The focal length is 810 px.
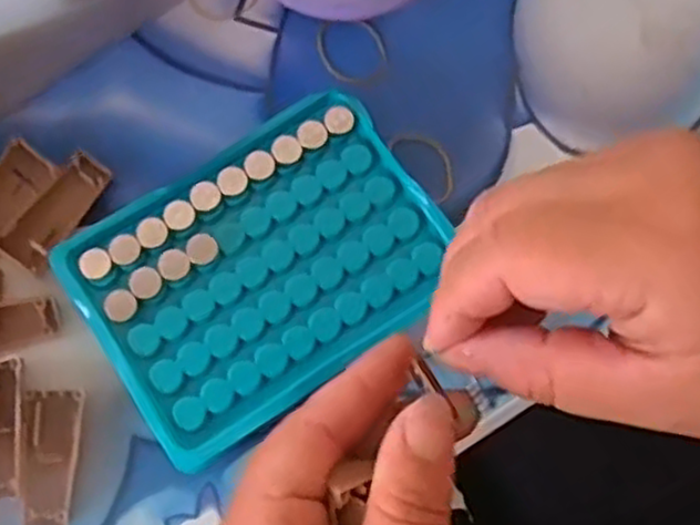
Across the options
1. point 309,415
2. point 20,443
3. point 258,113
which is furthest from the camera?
point 258,113

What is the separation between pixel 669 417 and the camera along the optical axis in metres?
0.206

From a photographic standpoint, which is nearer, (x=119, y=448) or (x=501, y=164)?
(x=119, y=448)

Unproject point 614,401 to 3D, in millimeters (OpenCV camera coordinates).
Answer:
(66, 35, 208)

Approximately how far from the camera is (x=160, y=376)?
11.29 inches

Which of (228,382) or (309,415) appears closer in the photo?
(309,415)

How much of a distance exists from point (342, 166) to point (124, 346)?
0.348 ft

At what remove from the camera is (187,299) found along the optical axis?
296 mm

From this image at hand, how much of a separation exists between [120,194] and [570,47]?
19.9 cm

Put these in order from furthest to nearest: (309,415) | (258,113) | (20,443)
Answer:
(258,113) > (20,443) > (309,415)

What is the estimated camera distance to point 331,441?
21.6 cm

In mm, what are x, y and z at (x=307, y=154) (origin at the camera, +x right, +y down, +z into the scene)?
(-17, -42, 312)

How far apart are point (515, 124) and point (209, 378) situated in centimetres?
16.4

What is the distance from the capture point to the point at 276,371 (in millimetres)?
292

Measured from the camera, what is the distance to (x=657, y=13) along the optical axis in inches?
14.10

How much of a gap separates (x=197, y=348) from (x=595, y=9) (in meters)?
0.225

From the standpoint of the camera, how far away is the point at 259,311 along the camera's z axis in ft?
0.974

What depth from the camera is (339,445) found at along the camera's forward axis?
217 mm

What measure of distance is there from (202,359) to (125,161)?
0.090 metres

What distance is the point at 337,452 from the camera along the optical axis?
21.5 cm

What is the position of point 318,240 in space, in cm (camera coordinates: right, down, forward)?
(-1.2, -0.8, 30.4)

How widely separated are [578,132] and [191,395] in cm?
18.9

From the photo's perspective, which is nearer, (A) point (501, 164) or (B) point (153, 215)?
(B) point (153, 215)
